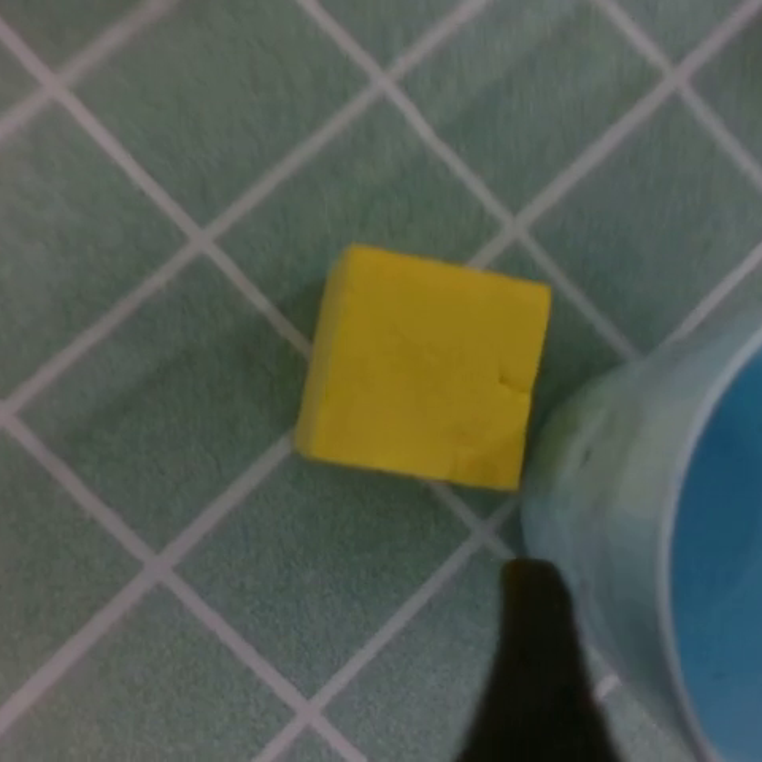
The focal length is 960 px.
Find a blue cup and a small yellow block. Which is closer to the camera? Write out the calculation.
Blue cup: at (716, 492), depth ≈ 20.3 cm
Small yellow block: at (427, 348), depth ≈ 16.5 cm
Comparison: 16.5 < 20.3
Closer to the camera: small yellow block
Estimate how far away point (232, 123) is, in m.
0.202
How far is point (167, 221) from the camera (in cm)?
19.7
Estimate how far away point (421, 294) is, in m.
0.166
